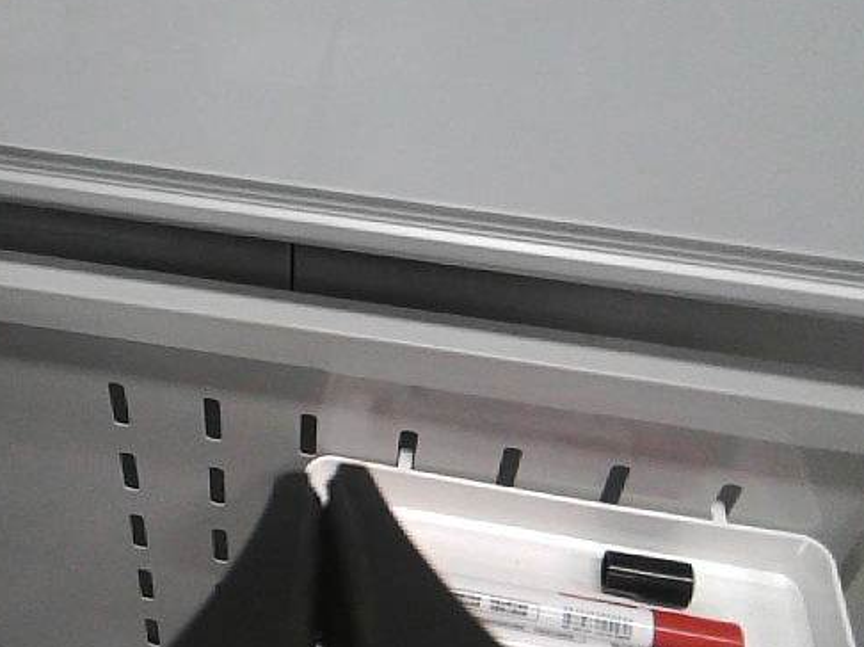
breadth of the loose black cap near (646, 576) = 1.7 centimetres
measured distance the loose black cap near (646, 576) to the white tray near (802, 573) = 6.0 centimetres
